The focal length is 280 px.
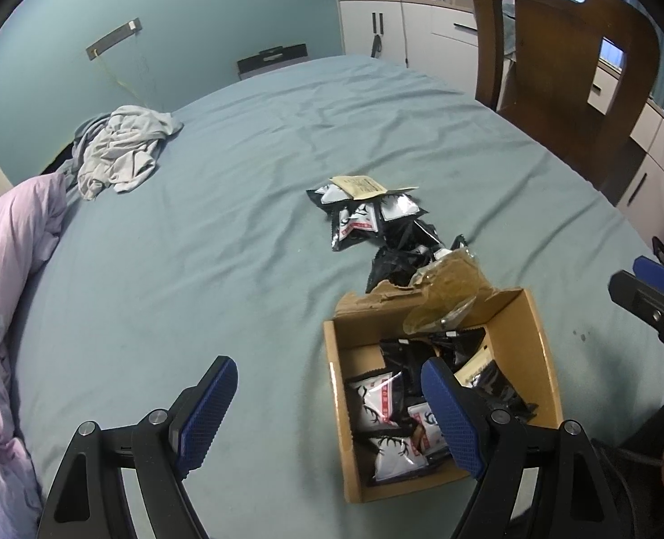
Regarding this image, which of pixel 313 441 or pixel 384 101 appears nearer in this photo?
pixel 313 441

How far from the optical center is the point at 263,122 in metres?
0.515

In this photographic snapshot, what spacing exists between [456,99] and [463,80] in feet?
2.292

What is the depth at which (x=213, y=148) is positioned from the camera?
1.591 feet

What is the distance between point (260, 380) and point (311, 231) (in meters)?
0.183

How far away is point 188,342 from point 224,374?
210mm

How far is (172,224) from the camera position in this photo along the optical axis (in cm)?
37.4

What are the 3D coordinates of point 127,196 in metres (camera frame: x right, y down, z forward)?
(-0.423, -0.158, 0.448)

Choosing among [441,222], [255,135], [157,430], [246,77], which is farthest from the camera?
[246,77]

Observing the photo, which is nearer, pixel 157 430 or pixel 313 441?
pixel 157 430

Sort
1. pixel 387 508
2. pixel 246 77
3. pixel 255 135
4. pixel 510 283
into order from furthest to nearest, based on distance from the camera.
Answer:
pixel 246 77
pixel 255 135
pixel 510 283
pixel 387 508

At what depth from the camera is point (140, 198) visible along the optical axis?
0.432 meters

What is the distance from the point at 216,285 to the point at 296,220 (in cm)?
12.7

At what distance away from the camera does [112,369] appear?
0.253m

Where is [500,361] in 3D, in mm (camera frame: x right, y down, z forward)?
(167, 88, 227)

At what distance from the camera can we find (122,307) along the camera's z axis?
11.87 inches

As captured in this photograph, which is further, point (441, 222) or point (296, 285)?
point (441, 222)

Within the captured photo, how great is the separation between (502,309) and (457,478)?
161mm

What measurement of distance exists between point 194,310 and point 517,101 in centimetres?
81.6

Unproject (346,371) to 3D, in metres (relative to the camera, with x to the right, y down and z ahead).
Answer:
(0.014, 0.094, 0.243)

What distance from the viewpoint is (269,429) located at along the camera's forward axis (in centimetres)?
21.8

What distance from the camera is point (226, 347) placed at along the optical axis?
0.864 feet

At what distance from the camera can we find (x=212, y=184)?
0.413 meters
